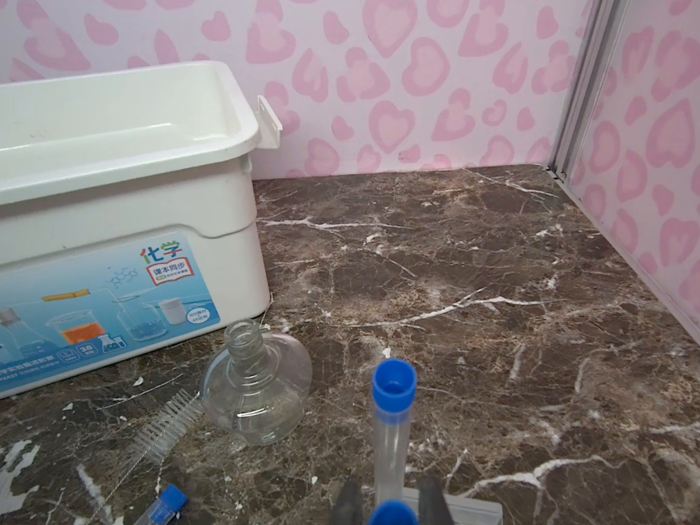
Side to side, the width of the blue cap seen at <395, 380> is about 0.6 inches.
Comparing the white bin seen at <57, 245> with the blue cap seen at <395, 380>, the object at greater depth is the white bin.
